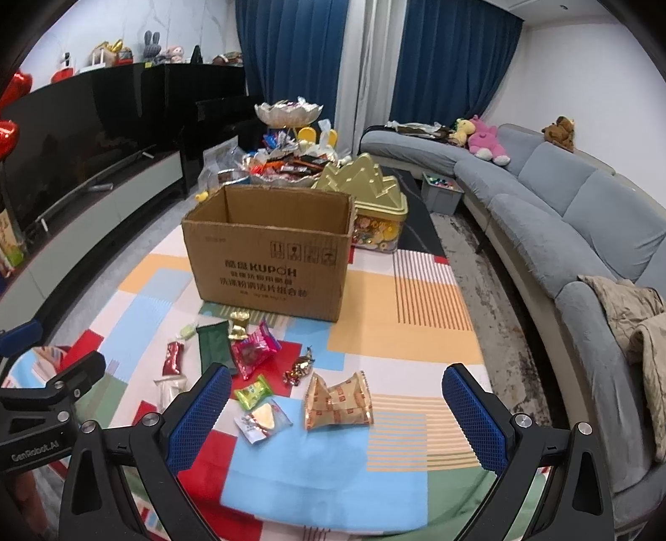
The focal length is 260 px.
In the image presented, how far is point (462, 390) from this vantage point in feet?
0.281

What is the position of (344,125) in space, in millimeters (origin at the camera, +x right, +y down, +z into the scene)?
(111, -1503, 2389)

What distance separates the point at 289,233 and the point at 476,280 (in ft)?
3.829

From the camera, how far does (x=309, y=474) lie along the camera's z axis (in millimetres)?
216

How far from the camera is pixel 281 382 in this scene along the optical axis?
30.6 cm

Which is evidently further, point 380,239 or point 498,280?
point 498,280

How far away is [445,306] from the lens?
44.2cm

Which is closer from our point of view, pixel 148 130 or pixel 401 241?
pixel 401 241

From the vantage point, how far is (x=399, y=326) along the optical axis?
0.396m

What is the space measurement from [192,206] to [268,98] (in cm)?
155.5

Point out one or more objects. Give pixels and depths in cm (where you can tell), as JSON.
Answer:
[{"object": "dark green packet", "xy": [214, 342], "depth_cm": 33.1}, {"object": "pink packet", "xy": [251, 351], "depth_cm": 30.9}, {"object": "gold mountain-shaped tin", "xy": [366, 195], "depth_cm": 49.6}, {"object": "gold-brown bag", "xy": [336, 402], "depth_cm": 25.6}, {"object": "open cardboard box", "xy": [266, 258], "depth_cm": 32.3}, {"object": "grey sofa", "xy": [564, 216]}]

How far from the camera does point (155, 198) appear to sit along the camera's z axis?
136.2cm

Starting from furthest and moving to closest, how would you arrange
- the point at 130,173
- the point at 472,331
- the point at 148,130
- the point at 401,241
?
the point at 148,130, the point at 130,173, the point at 401,241, the point at 472,331

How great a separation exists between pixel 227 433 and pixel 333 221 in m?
0.359

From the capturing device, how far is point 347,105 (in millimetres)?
2258

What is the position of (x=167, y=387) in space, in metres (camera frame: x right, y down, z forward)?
(-0.206, 0.140, 0.247)

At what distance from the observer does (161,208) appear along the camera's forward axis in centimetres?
158.9

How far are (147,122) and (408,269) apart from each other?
2.042 m
